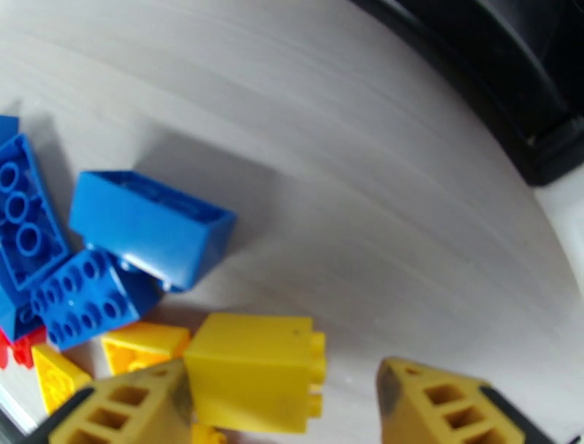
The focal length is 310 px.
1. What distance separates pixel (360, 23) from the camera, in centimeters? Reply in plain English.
It's roughly 9.0 cm from the lens.
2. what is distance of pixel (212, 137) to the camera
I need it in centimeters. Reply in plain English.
It's 10.1 cm away.
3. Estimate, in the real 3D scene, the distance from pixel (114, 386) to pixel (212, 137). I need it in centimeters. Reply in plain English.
They're about 8.7 cm apart.
